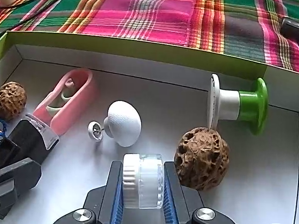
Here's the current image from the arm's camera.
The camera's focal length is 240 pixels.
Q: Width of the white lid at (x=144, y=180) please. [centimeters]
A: 1.9 cm.
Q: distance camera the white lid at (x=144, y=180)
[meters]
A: 0.101 m.
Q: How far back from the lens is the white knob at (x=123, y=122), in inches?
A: 5.0 in.
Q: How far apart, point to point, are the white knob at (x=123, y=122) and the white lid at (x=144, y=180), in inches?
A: 1.4 in.
